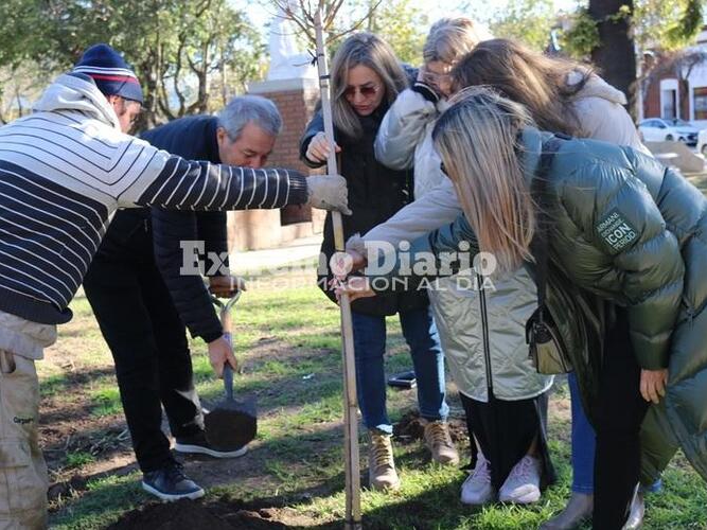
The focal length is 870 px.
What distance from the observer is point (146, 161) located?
8.79 ft

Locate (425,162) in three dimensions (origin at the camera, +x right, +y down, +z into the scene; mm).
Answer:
(284, -403, 3448)

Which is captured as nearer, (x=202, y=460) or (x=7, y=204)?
(x=7, y=204)

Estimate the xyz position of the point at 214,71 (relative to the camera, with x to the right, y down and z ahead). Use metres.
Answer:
(-3.94, -5.49, 24.78)

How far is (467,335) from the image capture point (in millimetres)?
3465

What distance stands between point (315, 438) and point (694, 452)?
88.3 inches

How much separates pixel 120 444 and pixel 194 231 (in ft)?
5.51

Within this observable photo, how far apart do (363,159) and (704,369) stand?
1.71 meters

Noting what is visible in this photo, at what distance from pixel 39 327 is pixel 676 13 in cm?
1229

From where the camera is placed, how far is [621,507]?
2.79m

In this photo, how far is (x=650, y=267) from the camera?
93.8 inches

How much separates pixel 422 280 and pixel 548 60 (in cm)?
90

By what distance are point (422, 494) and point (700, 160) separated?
2034cm

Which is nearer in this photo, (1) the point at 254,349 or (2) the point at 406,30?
(1) the point at 254,349

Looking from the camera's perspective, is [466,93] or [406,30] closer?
[466,93]

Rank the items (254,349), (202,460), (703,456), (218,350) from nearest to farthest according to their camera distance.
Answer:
(703,456), (218,350), (202,460), (254,349)

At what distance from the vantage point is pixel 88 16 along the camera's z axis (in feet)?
60.4

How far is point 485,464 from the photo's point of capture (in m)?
3.63

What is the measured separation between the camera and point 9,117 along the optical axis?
42.8 meters

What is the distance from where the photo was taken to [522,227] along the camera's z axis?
2.43m

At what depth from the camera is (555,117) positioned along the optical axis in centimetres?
278

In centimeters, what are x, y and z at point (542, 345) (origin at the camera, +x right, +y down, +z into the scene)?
(58, 25, 272)

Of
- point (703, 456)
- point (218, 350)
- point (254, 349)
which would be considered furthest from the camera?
point (254, 349)
